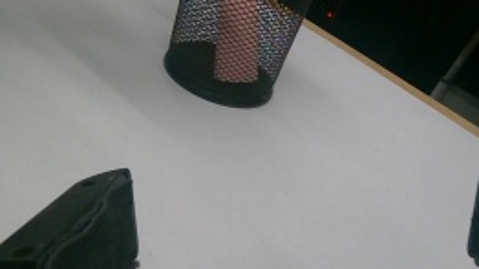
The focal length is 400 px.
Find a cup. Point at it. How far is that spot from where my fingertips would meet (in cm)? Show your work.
Where the fingertips would meet: pixel (301, 184), depth ≈ 11.2 cm
Cup: pixel (240, 24), depth ≈ 23.9 cm
Forward = object depth - fingertip depth = 23.9 - 11.2 = 12.7 cm
Right of the fingertips ≈ -2.6 cm
Down from the fingertips ≈ -8.8 cm
Distance = √(forward² + right² + down²) = √(12.7² + (-2.6)² + (-8.8)²) = 15.7 cm
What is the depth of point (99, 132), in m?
0.203
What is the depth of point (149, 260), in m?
0.157
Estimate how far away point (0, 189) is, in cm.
15.7
